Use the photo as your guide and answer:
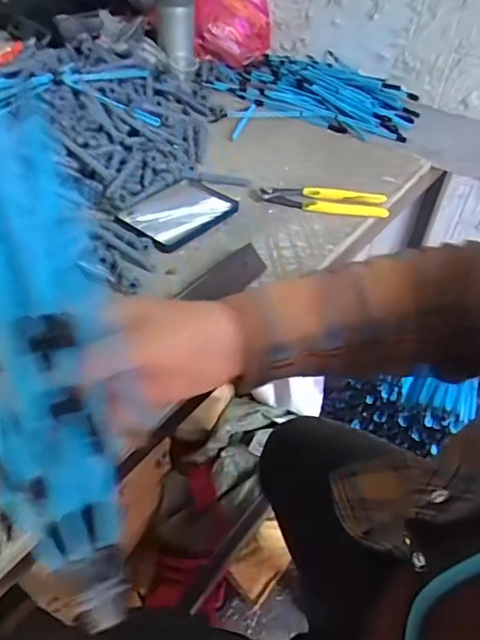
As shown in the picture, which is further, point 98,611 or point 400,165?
point 400,165

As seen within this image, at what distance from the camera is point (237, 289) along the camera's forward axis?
532 millimetres

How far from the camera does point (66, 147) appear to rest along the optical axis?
24.01 inches

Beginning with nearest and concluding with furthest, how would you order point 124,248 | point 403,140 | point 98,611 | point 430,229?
1. point 98,611
2. point 124,248
3. point 403,140
4. point 430,229

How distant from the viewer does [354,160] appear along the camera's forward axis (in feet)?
2.369

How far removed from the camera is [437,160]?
2.476 ft

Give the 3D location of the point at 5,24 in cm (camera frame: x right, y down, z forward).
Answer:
(-46.7, -58.8, 99.9)

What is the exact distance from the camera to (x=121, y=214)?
606mm

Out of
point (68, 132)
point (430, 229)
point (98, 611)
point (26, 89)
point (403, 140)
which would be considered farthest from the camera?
point (430, 229)

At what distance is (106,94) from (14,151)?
220 mm

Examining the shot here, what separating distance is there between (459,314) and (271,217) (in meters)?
0.335

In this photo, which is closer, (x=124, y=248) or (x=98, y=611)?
(x=98, y=611)

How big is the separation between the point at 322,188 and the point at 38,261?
0.361 meters

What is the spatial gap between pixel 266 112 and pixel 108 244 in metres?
0.427

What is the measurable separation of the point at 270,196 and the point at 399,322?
0.353 metres

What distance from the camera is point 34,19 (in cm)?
96.1

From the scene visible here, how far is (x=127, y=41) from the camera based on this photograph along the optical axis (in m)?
0.842

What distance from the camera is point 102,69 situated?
774 millimetres

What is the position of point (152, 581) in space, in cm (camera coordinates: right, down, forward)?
(-17.1, 51.1, 98.0)

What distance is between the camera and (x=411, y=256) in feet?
1.202

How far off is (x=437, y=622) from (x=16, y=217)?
54.2cm

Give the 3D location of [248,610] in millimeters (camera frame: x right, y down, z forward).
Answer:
(16, 575, 991)

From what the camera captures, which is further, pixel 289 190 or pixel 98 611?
pixel 289 190
